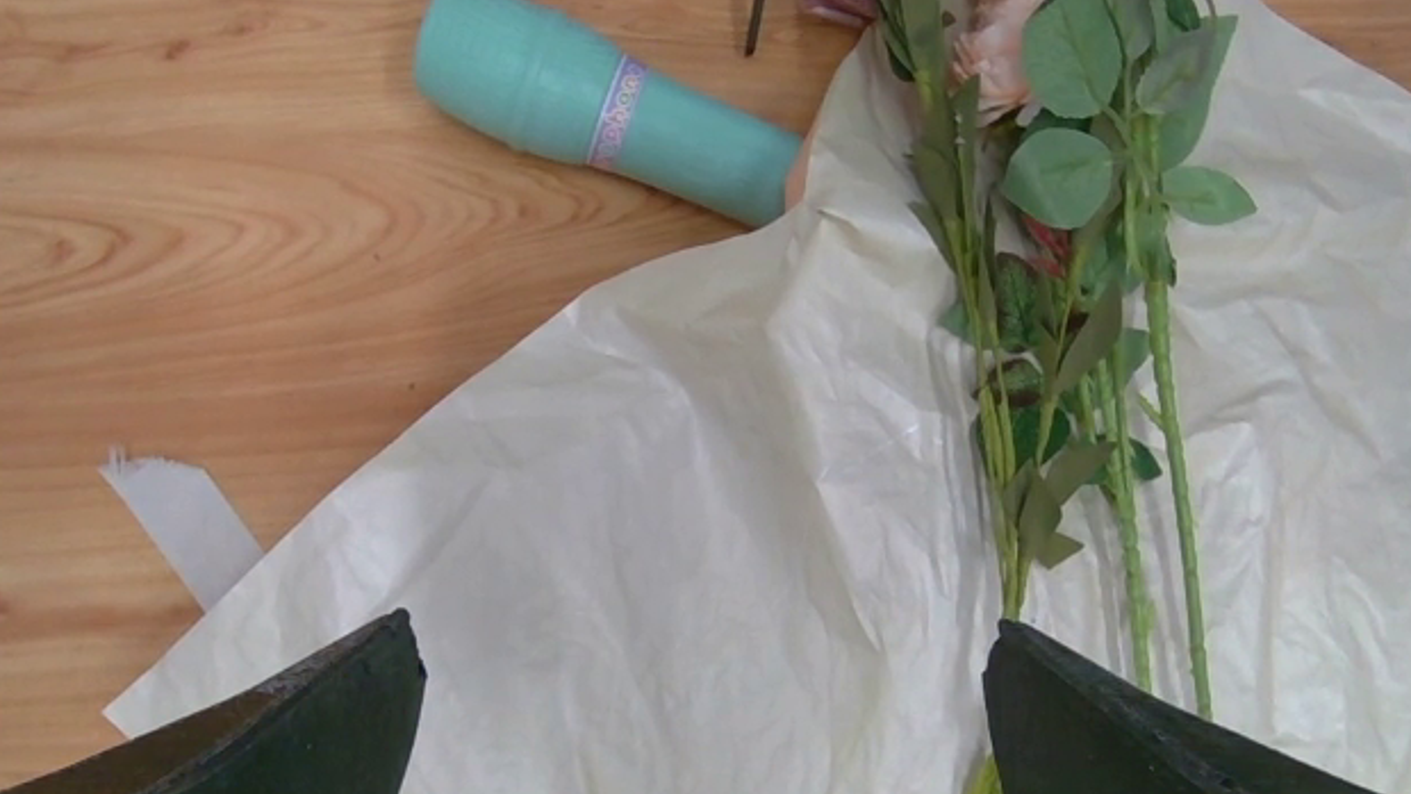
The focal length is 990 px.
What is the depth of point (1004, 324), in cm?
34.3
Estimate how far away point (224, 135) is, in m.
0.325
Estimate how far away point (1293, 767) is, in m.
0.090
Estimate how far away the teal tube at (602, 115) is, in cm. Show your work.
Actual size ≈ 3.7 cm
Edges: (578, 165), (631, 57)
Size in pixels = √((631 − 578)² + (165 − 57)²) = 120 px
Distance = focal length × actual size / size in pixels = 990 × 3.7 / 120 = 30.5 cm
